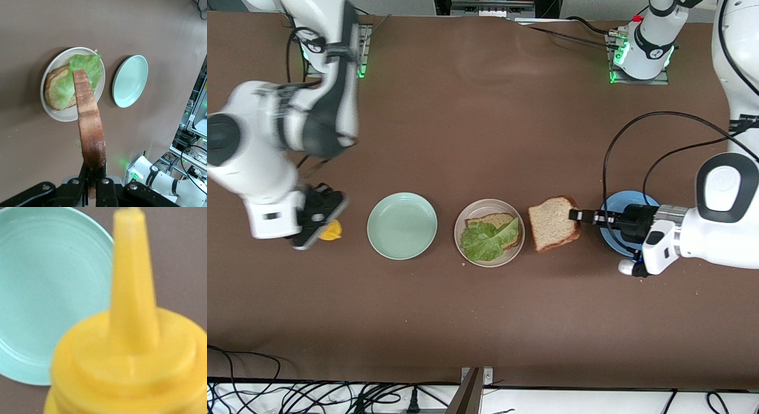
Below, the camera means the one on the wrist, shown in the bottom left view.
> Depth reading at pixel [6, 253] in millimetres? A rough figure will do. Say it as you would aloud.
four hundred twenty-four millimetres
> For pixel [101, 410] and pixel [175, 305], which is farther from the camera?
pixel [175, 305]
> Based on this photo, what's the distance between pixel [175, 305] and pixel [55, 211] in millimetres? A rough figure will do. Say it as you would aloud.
one hundred sixty-six millimetres
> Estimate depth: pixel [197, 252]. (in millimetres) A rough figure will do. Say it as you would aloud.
three hundred ninety-two millimetres
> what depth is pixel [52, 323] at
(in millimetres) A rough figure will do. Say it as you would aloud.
four hundred nineteen millimetres
